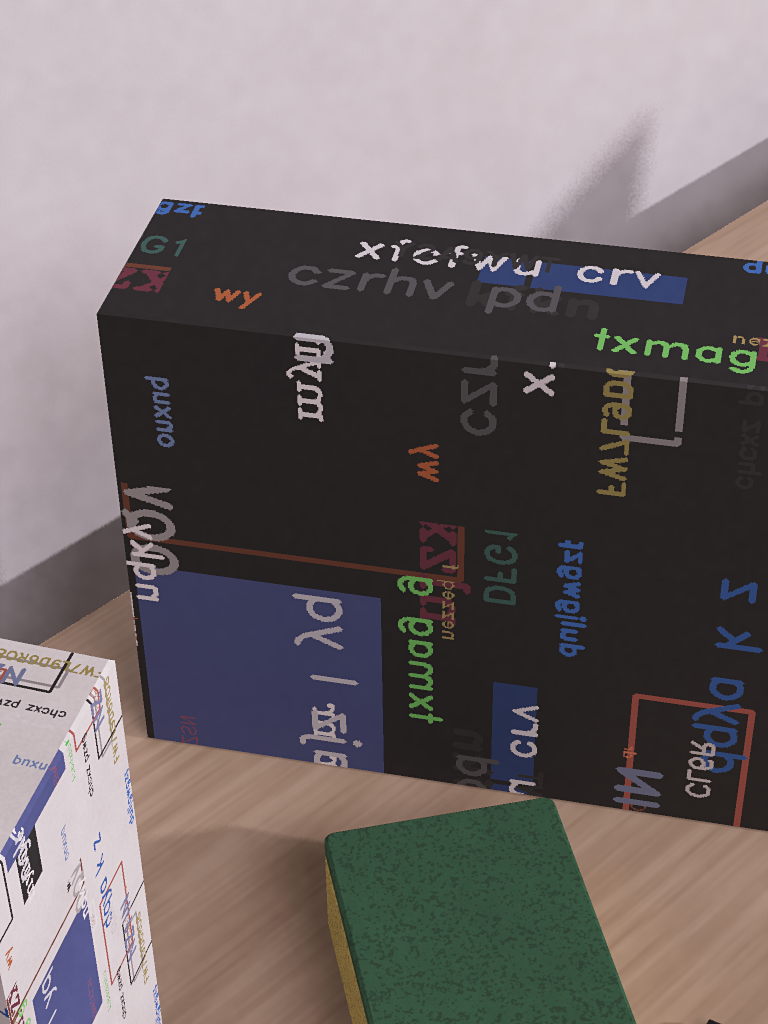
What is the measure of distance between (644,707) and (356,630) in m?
0.09

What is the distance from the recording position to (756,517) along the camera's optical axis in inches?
21.88

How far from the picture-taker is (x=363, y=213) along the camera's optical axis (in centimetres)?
81.2

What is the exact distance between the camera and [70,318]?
72.4cm

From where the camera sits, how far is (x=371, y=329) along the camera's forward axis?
55.2cm

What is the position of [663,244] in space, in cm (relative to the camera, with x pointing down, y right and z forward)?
(-12.5, 13.1, 98.0)

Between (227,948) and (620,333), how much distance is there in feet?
0.68

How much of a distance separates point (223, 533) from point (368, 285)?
0.283 feet

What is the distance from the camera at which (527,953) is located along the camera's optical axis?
0.55 meters

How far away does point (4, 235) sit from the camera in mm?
685

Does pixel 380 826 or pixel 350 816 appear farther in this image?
pixel 350 816

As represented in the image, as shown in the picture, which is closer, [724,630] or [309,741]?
[724,630]

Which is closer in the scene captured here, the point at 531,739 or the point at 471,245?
the point at 471,245

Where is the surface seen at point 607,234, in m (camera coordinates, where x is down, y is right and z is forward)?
(-0.125, 0.101, 0.942)

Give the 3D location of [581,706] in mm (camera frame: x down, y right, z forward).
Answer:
(57, 58, 614)

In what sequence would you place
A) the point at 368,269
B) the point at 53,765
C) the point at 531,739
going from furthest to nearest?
the point at 531,739 > the point at 368,269 > the point at 53,765

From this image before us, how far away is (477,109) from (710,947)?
0.37 m

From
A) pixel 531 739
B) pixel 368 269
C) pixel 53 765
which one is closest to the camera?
pixel 53 765

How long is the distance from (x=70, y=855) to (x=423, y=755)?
0.27m

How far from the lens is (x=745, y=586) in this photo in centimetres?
57.2

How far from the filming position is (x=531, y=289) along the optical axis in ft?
1.85

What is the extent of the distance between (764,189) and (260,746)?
490 mm

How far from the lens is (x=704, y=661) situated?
1.942 ft
